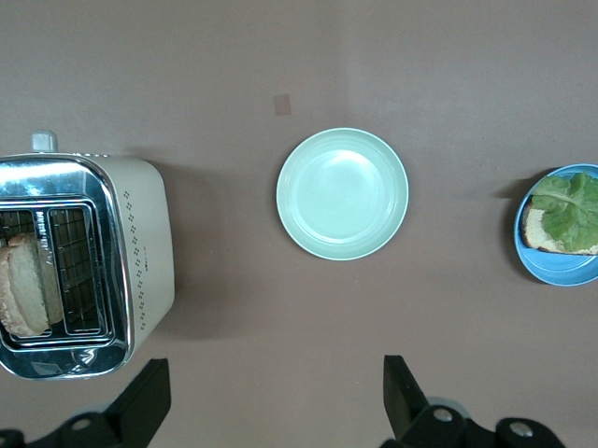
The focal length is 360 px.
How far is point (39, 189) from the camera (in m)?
0.363
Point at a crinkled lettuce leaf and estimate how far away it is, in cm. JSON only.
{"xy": [567, 201], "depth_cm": 56.4}
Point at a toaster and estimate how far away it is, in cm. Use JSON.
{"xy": [94, 209], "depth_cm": 37.1}
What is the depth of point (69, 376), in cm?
40.6
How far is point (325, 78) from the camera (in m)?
0.537
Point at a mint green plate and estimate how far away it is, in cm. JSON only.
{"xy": [343, 187], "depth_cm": 55.8}
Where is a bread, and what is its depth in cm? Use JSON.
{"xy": [536, 238], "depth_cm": 58.6}
